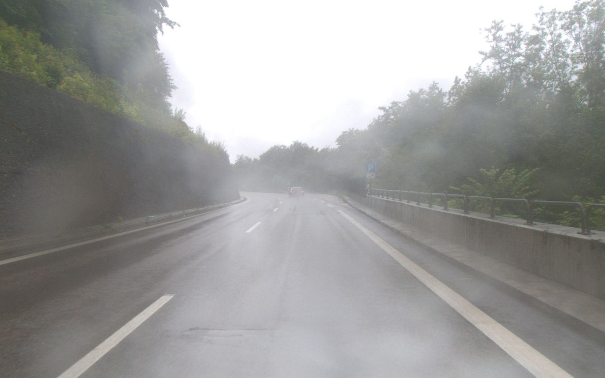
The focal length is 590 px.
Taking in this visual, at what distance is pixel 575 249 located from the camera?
312 inches

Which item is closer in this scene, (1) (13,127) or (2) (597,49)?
(1) (13,127)

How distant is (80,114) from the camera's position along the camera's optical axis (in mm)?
23117

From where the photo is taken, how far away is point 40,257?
41.9 ft

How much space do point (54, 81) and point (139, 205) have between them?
8.39 meters

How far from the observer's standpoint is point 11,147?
16493 mm

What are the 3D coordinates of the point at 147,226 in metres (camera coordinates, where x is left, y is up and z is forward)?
(6.33, -1.46, 24.24)

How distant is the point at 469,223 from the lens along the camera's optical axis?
42.9ft

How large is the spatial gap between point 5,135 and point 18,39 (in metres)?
17.4

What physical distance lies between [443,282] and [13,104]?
14.0 meters

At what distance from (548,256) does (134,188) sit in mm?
21656

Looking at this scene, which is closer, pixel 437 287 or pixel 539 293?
pixel 539 293

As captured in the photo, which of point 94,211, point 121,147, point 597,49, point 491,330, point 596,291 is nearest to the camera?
point 491,330

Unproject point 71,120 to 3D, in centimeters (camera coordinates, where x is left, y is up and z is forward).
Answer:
(849, 242, 2177)

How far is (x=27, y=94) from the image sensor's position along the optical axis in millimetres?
18812

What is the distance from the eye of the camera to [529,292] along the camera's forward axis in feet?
25.7

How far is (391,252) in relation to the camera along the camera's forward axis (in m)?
38.3

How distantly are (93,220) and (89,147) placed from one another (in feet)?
11.5

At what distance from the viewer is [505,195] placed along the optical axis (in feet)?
70.5

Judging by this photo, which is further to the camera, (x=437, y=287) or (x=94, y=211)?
(x=94, y=211)

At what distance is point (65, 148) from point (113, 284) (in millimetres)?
12525

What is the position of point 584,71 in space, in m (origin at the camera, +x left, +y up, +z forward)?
(-22.45, 8.89, 45.99)

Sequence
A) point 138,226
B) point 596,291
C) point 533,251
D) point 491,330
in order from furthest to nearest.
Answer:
point 138,226
point 533,251
point 596,291
point 491,330
